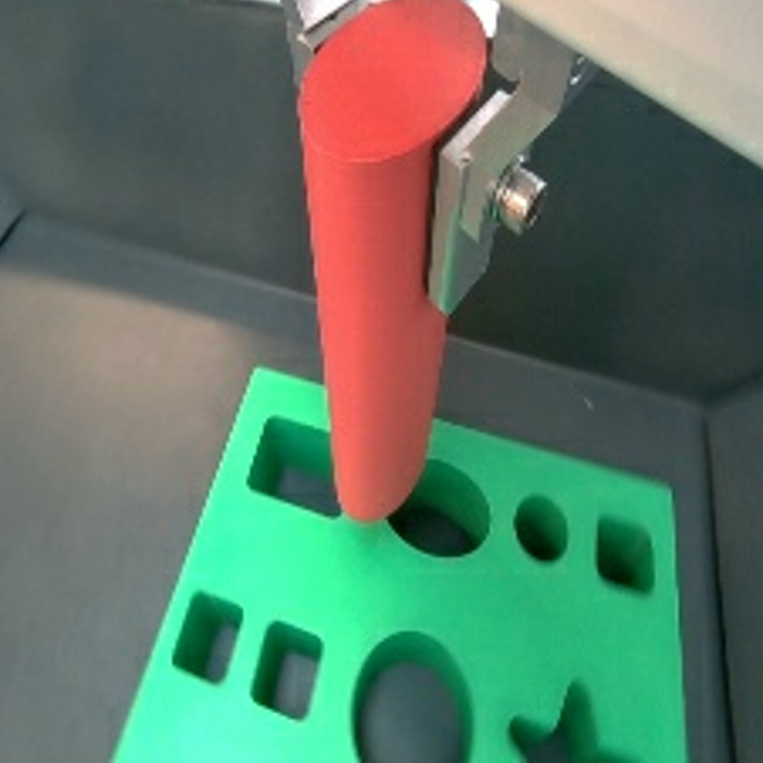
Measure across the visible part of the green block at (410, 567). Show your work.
Real span: about 23.6 cm
Edge pixels: (187, 567), (673, 567)
Apparent span = 673 - 187 = 486 px
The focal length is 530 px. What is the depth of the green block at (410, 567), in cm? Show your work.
Depth = focal length * real span / apparent span = 530 * 23.6 / 486 = 25.7 cm
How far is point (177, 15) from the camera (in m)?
0.304
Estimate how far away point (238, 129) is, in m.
0.337
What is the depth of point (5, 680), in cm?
28.2
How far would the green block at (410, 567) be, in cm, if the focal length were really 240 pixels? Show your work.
Depth = focal length * real span / apparent span = 240 * 23.6 / 486 = 11.7 cm
